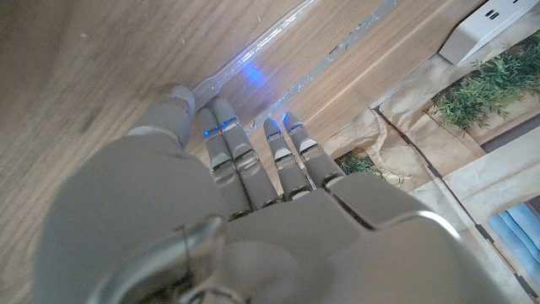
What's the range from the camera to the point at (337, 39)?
18.7 centimetres
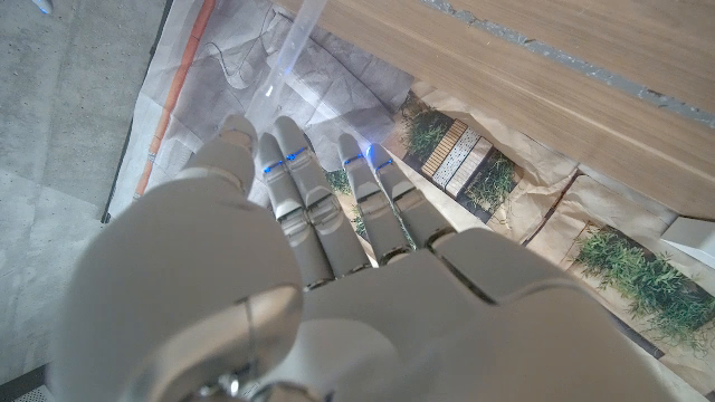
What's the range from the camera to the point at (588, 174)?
45.4 centimetres
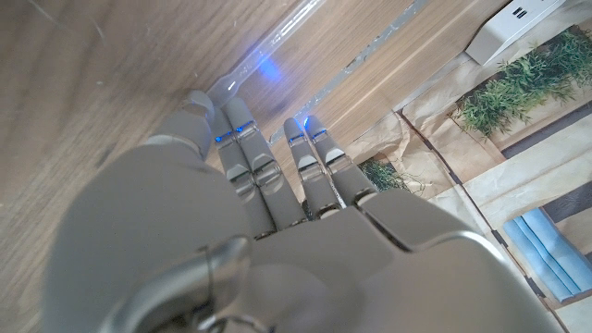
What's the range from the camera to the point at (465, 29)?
31.9 centimetres
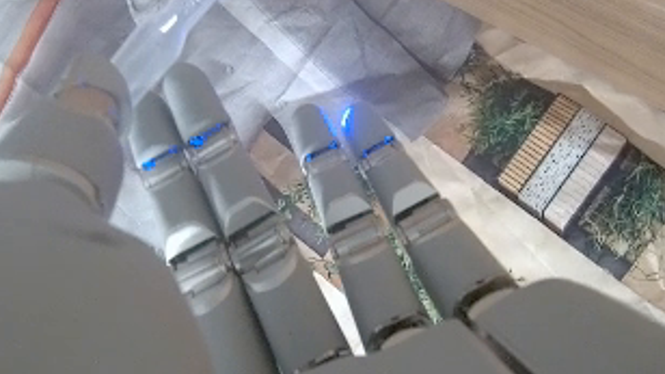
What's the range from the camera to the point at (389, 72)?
65.0 centimetres
